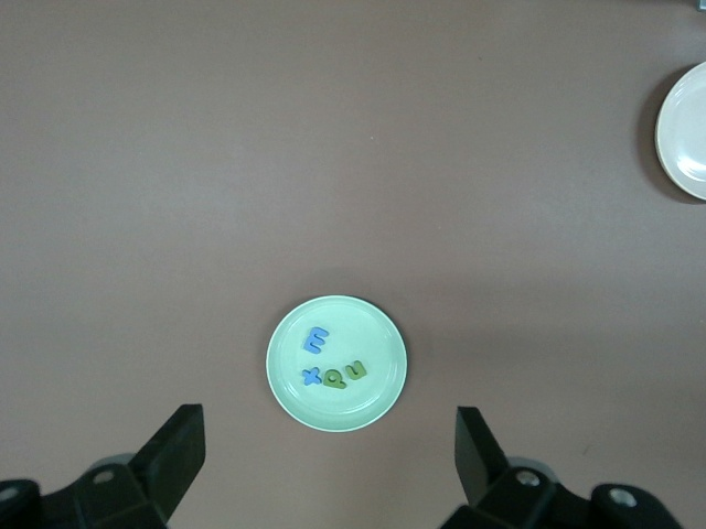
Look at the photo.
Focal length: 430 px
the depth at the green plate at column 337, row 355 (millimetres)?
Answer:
627 millimetres
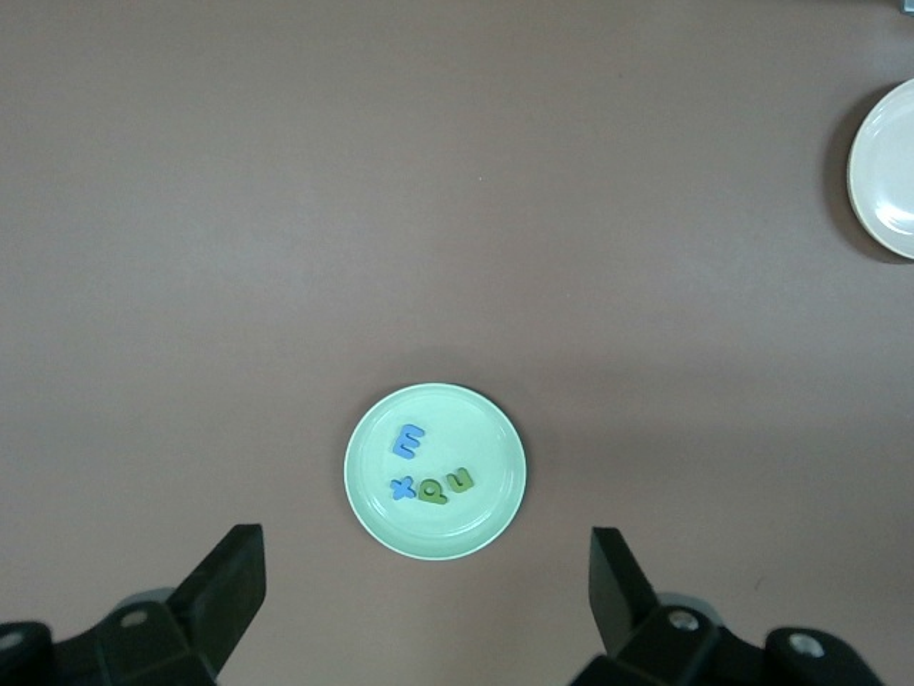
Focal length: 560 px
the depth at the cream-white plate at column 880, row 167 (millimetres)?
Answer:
595 millimetres
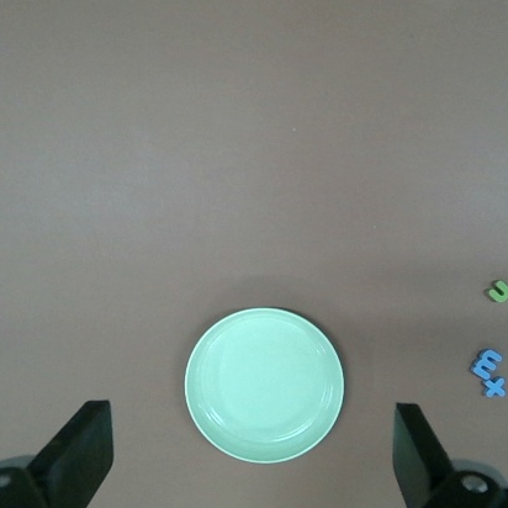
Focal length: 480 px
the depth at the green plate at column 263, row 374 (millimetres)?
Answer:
619 millimetres
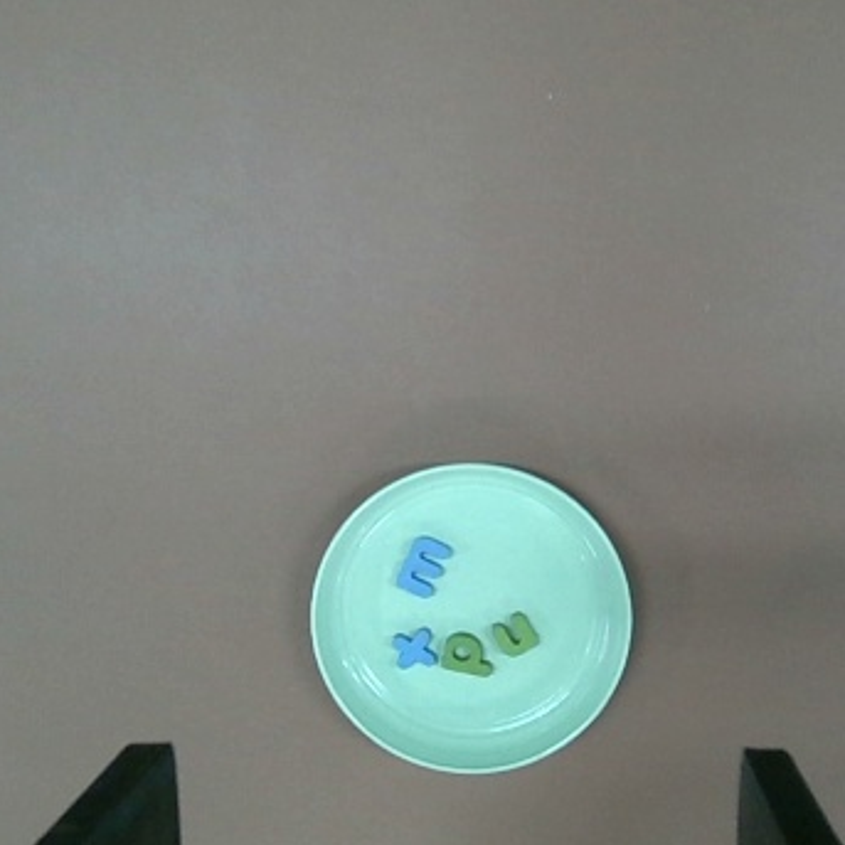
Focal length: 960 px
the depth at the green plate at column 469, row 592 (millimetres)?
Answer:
613 millimetres
